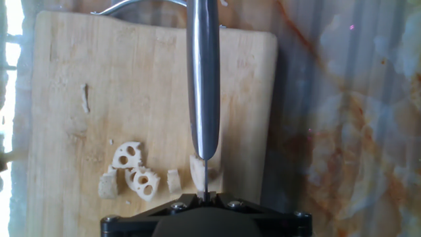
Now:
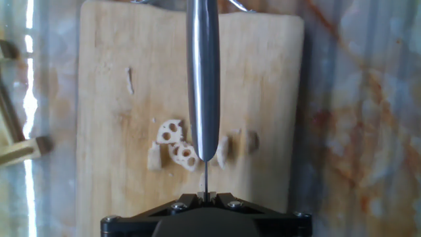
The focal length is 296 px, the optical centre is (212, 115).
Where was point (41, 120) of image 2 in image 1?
out of view
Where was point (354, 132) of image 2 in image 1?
[333, 159]
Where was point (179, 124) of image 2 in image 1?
[138, 147]
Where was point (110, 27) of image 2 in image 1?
[65, 40]
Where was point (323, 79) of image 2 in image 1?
[299, 101]
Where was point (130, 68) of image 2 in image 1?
[87, 84]
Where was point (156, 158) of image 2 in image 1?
[111, 184]
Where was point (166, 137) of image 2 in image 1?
[123, 162]
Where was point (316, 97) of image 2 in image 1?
[291, 120]
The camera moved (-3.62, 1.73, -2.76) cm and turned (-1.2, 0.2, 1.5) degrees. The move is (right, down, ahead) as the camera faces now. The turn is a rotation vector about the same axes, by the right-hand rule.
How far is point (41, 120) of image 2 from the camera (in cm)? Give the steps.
Same point in image 1: out of view, so can't triangulate
Depth by eye ≈ 34.1 cm
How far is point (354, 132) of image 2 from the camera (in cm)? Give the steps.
Same point in image 1: (333, 159)
Lens distortion: small
With the camera's turn undone = (333, 159) rotated by (1.2, -0.2, -1.5) degrees = (332, 149)
Parallax in x = 332 − 354 = -22 px
Pixels from centre = 332 − 212 = 120 px
Depth = (focal length × move right − pixels from centre × move ahead) / parallax = (296 × (-3.62) − 120 × (-2.76)) / (-22) = (-1071.52 − (-331.2)) / (-22) = -740.32 / (-22) = 33.7 cm
